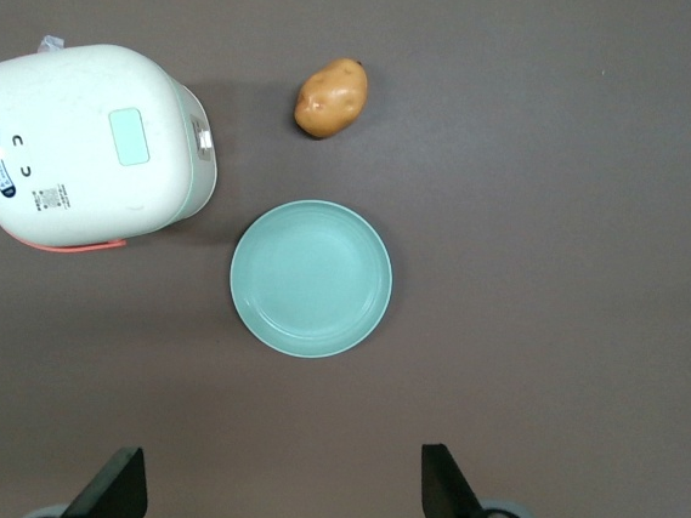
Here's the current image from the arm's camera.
A tool is carried from the pale green button at (124, 120) straight over to the potato. Does it head right or left in the picture?
A. right
B. left

A

Does a rightward nudge carry the pale green button at (124, 120) toward the centre or away from the centre of the image?
A. away from the centre
B. toward the centre

B

